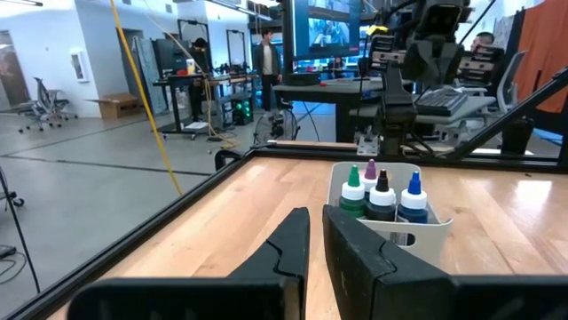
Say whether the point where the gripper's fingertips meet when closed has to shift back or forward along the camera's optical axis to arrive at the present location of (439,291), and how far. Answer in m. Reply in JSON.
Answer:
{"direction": "back", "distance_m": 0.071}

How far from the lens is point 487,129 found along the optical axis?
26.14 inches

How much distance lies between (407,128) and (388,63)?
0.281 m

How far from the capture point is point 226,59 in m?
5.381

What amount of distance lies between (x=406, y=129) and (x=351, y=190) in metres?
0.418

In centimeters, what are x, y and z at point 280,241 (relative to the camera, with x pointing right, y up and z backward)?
(-0.1, -2.0, -7.5)

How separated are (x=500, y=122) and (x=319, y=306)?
62.5cm

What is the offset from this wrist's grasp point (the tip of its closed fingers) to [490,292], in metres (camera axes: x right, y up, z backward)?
(0.015, 0.003, 0.074)

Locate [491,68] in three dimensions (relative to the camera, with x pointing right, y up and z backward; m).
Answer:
(0.304, 0.140, -0.421)

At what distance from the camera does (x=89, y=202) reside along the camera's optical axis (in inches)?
98.95

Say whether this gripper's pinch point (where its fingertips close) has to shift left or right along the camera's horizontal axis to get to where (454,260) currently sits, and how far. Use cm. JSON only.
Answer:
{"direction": "right", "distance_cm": 21.0}

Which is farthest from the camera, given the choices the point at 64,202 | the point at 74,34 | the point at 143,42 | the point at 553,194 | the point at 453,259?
the point at 74,34

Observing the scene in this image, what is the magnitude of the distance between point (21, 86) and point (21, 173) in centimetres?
327.8

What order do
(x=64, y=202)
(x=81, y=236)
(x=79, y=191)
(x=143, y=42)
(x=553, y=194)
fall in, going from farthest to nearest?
(x=143, y=42), (x=79, y=191), (x=64, y=202), (x=81, y=236), (x=553, y=194)

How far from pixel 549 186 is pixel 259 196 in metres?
0.573

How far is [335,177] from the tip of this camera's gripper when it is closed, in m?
0.369

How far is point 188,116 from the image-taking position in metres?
5.279

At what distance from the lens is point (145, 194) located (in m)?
2.627

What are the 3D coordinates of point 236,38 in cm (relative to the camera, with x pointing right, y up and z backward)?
(-91.5, 229.0, -526.7)

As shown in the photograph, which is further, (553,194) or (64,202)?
(64,202)

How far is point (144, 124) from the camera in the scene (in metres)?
5.479

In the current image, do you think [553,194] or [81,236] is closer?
[553,194]

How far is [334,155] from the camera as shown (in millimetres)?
761

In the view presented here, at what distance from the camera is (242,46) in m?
5.290

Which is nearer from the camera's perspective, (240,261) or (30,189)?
(240,261)

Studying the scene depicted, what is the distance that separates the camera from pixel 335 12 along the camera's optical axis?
1451 millimetres

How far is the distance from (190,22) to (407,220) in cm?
553.7
